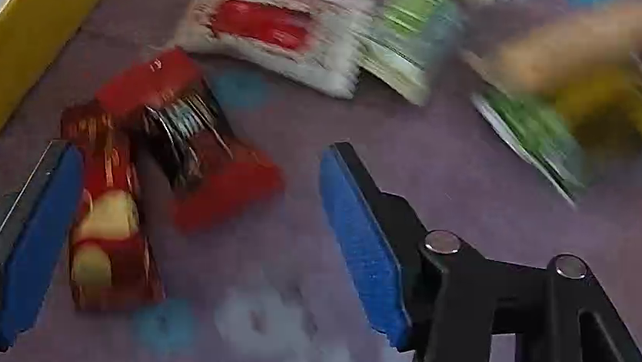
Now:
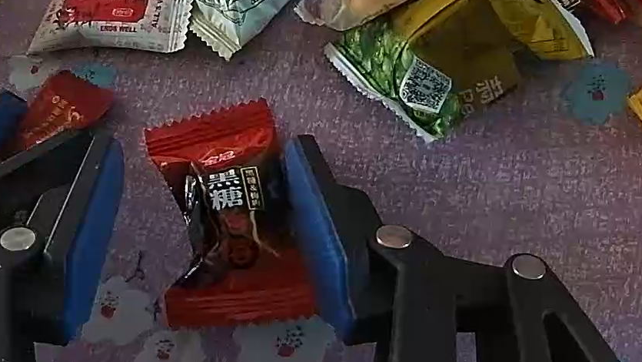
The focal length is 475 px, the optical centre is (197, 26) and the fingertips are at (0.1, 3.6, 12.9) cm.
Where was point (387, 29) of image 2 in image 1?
[550, 104]
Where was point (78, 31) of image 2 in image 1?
[233, 44]
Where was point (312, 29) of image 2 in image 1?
[472, 81]
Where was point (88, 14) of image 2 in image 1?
[245, 28]
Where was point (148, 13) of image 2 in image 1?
[315, 48]
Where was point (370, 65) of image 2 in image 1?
[525, 129]
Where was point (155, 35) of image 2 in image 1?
[321, 73]
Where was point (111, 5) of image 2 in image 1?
[271, 25]
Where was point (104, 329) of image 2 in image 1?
[253, 340]
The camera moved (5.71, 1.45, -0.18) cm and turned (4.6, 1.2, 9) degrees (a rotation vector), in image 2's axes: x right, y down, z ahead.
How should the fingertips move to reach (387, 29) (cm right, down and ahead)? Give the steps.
Same point in image 1: (550, 104)
Lens distortion: too large to triangulate
Depth by eye: about 11.7 cm
Right of the camera: about 5.0 cm
Down from the camera: about 0.1 cm
Offset = (right, down, depth) - fingertips = (5.0, 0.1, 11.7) - (0.1, 3.6, 12.9) = (4.9, -3.5, -1.2) cm
Would closing now pinch that exact spot? no
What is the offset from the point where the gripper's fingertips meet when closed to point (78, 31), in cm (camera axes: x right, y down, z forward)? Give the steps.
Same point in image 1: (233, 44)
Lens distortion: small
Corrected for the turn = (233, 44) rotated by (-4.6, -1.2, -9) degrees = (229, 77)
Parallax in x = 229 - 78 = 151 px
Pixels from centre = 229 - 197 = 32 px
Depth = (focal length * move right - pixels from centre * move ahead) / parallax = (475 * 5.71 - 32 * (-0.18)) / 151 = (2712.25 - (-5.76)) / 151 = 2718.01 / 151 = 18.0 cm
Right of the camera = (x - centre x) * depth / focal length = (78 - 197) * 18.0 / 475 = -4.5 cm
Down from the camera = (y - centre y) * depth / focal length = (31 - 26) * 18.0 / 475 = 0.2 cm
Offset = (right, down, depth) - fingertips = (-4.5, 0.2, 18.0) - (0.1, 3.6, 12.9) = (-4.6, -3.4, 5.1) cm
Would closing now pinch that exact spot? no
